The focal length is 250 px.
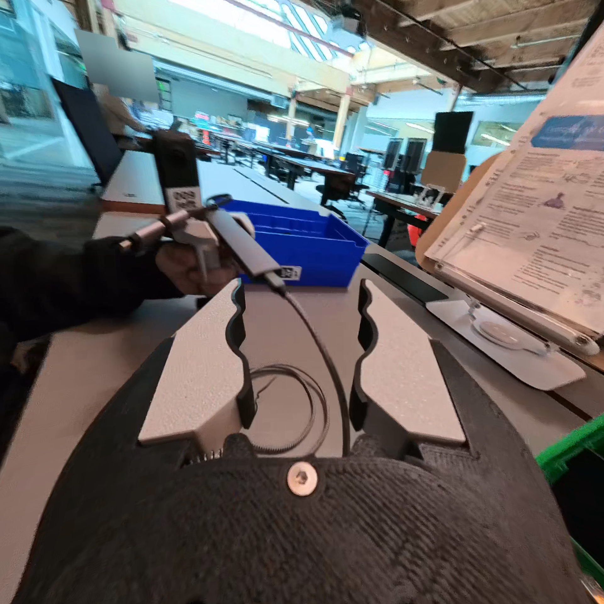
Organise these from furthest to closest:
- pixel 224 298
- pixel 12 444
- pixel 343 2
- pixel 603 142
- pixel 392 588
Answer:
pixel 343 2 → pixel 603 142 → pixel 12 444 → pixel 224 298 → pixel 392 588

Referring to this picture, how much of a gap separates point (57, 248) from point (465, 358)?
1.905 ft

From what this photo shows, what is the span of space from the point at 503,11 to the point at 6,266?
7.170 metres

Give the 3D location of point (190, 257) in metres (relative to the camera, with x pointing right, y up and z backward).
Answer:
(-0.122, 0.049, -0.278)

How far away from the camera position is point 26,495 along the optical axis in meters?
0.170

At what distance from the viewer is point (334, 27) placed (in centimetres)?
411.8

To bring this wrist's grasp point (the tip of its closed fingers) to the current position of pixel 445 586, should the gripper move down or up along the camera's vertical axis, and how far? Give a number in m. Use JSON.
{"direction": "down", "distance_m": 0.057}

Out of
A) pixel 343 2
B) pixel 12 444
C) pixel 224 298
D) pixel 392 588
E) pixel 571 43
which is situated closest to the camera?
pixel 392 588

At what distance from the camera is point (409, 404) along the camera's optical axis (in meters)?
0.068

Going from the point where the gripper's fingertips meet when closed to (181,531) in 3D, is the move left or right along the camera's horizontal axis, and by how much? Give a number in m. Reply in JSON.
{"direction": "left", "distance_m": 0.020}

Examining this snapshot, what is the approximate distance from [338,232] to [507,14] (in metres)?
6.803

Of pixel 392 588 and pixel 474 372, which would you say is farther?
pixel 474 372

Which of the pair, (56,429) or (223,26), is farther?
(223,26)

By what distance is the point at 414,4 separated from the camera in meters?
4.384

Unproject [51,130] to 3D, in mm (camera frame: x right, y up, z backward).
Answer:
(-4477, 3068, -4522)

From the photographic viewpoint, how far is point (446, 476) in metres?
0.054

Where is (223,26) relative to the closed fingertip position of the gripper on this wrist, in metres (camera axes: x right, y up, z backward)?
(-1.540, 5.404, -4.839)

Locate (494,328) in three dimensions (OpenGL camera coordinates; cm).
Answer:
(36.1, -5.0, -47.6)

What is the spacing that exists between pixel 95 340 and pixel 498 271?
53.9cm

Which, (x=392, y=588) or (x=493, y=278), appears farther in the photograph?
(x=493, y=278)

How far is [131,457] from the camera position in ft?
0.184

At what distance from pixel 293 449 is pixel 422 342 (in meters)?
0.192

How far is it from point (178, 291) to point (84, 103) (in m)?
1.290

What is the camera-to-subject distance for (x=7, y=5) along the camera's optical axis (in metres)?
3.753

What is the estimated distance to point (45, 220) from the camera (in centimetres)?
225.3

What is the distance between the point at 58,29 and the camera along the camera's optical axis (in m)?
4.306

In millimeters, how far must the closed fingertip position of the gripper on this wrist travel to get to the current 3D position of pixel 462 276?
345
